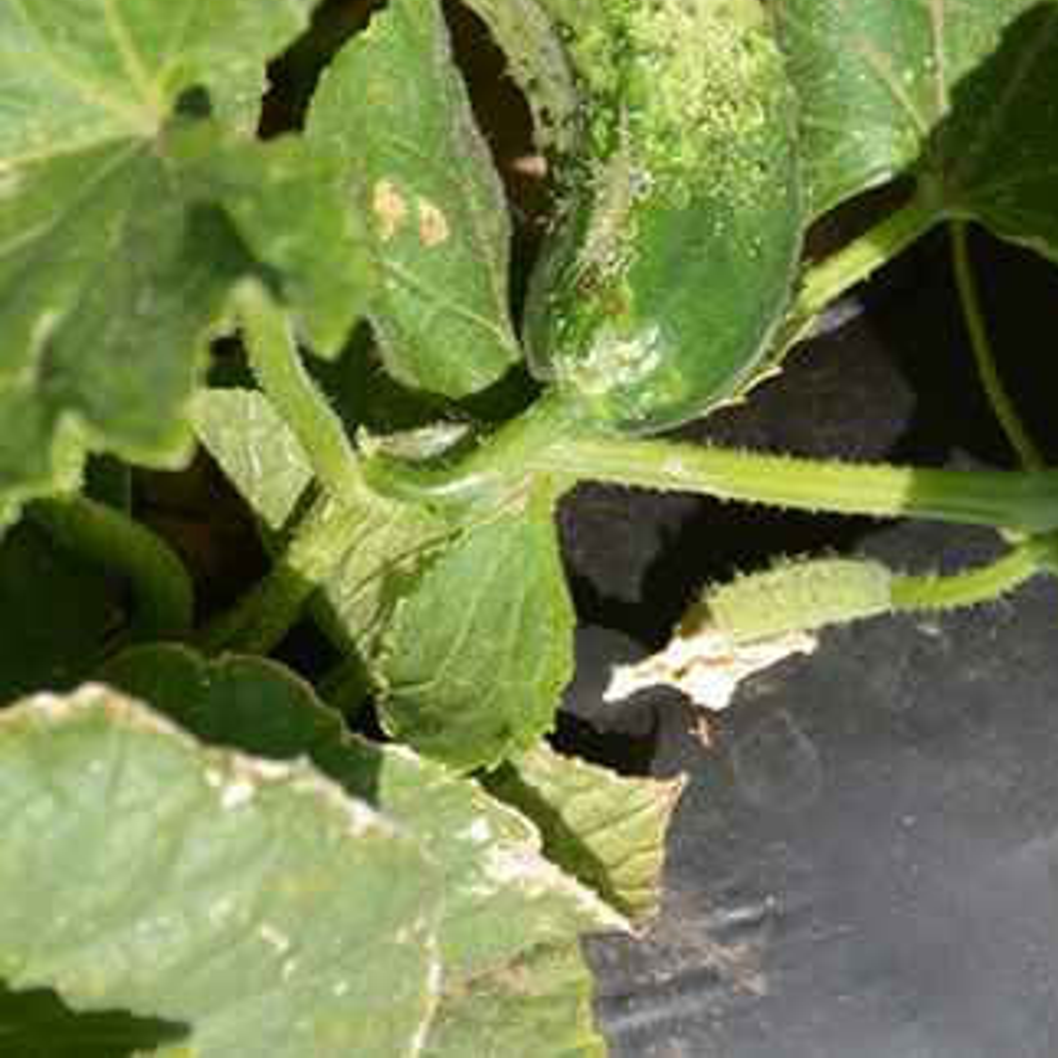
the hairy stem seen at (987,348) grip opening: 3mm
